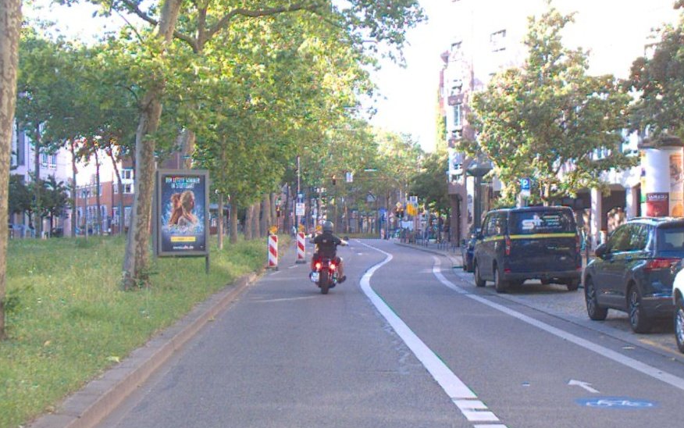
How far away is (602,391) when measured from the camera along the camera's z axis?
11.7 meters

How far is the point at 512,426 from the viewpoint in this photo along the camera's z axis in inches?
377

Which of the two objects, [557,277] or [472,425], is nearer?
[472,425]

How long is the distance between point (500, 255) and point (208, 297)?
9.26m

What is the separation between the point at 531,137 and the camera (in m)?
46.4

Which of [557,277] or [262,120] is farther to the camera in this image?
[262,120]

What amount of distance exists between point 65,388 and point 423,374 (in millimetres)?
4396

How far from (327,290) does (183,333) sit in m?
12.0

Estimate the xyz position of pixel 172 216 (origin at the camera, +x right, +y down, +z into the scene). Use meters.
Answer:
(-3.99, 0.07, 29.55)

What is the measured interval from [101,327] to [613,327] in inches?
328

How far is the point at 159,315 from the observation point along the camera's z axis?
1687 centimetres

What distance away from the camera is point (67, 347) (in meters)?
12.5

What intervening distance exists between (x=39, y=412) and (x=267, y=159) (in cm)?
3794

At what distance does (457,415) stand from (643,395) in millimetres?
2210

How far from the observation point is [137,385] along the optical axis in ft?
38.4

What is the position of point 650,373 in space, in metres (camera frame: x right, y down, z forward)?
(3.20, 1.58, 13.09)

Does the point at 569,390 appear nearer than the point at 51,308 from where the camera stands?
Yes

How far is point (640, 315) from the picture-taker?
724 inches

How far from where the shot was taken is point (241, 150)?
4496 centimetres

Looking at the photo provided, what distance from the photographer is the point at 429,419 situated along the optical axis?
389 inches

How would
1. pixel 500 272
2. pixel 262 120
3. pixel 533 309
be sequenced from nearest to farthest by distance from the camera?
pixel 533 309
pixel 500 272
pixel 262 120

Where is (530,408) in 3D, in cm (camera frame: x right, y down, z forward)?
(158, 156, 1058)

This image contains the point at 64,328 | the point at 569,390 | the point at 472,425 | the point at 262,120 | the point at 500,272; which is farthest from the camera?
the point at 262,120
